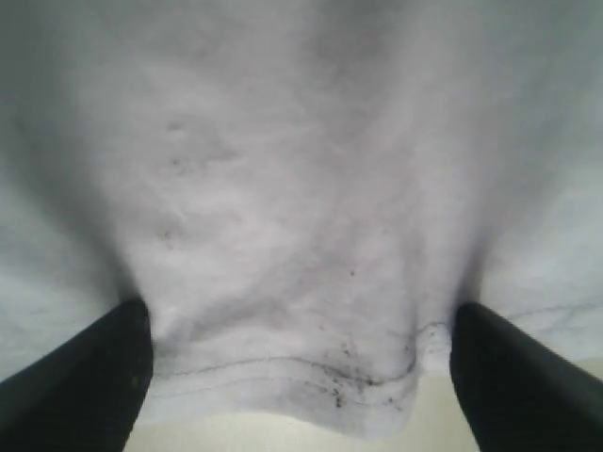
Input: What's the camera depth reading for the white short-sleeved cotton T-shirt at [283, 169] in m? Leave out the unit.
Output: 0.100
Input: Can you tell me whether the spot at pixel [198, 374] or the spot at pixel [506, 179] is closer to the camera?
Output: spot at pixel [506, 179]
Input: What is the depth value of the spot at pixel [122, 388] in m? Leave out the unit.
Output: 0.101
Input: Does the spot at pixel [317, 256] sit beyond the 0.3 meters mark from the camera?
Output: no
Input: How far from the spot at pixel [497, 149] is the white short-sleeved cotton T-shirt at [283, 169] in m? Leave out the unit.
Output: 0.047
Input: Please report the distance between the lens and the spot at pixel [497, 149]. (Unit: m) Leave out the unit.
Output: 0.101
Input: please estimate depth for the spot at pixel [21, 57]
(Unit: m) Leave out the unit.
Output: 0.085
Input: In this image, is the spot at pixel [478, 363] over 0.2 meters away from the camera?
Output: no
